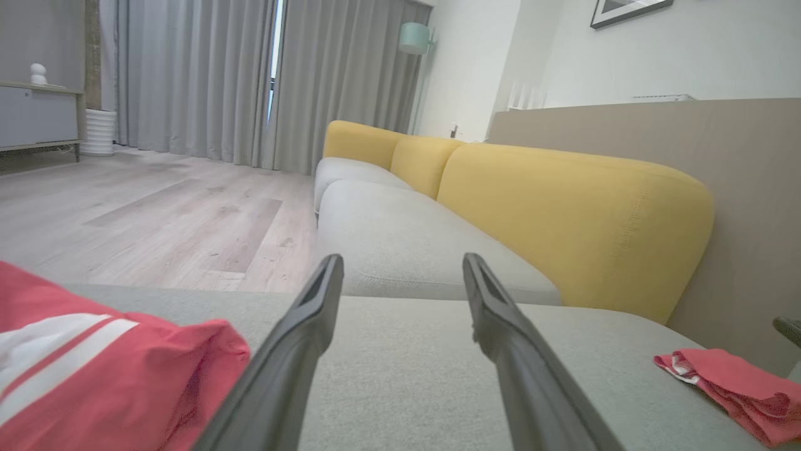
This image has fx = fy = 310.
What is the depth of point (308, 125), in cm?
329.4
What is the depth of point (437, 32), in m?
2.946
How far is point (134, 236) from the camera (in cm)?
121.9
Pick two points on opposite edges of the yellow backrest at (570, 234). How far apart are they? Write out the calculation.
True size: about 38.9 cm
Endpoints: (560, 289), (585, 155)
Size in the image = sqrt((585 - 560)^2 + (289 - 155)^2) = 136 px
